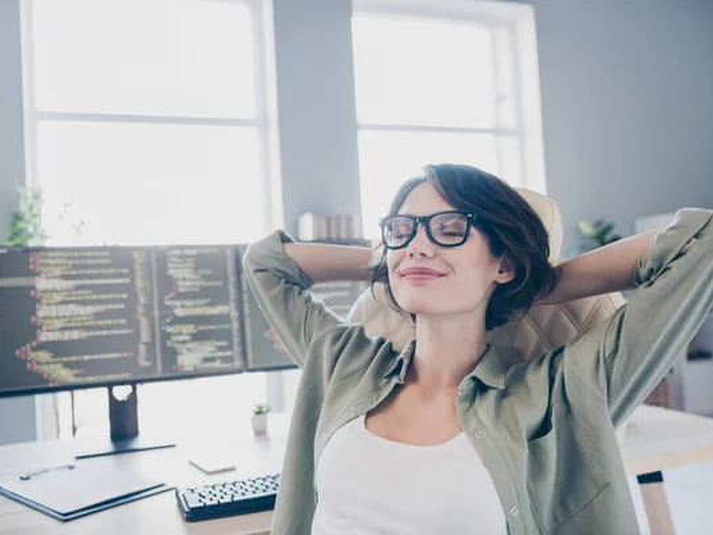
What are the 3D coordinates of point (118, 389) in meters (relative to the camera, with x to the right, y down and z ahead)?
(-0.64, 0.33, 1.59)

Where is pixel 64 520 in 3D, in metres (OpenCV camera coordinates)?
(-0.53, 0.46, 1.06)

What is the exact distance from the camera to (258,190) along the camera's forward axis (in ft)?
13.1

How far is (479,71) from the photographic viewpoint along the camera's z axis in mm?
4680

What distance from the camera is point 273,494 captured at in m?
1.14

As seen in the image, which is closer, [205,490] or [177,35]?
[205,490]

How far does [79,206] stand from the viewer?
352cm

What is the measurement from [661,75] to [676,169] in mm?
758

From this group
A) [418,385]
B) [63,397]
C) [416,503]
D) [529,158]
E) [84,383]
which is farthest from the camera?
[529,158]

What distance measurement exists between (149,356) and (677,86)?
483 centimetres

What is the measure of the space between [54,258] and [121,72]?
8.68 ft

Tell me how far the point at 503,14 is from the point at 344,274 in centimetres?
384

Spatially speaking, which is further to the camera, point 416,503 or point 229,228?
point 229,228

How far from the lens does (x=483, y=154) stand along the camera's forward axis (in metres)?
4.66

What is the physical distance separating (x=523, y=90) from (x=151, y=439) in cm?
397

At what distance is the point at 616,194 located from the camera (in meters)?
4.59

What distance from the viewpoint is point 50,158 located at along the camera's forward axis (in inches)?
140

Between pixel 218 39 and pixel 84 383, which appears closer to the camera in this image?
pixel 84 383

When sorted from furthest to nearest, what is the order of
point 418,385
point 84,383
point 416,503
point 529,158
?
point 529,158 > point 84,383 > point 418,385 > point 416,503

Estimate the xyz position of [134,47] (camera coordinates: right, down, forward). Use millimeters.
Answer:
(-1416, -1403, 3768)

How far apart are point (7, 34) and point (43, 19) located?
337 millimetres

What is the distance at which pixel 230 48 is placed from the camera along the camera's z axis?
397 centimetres

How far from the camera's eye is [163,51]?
383cm
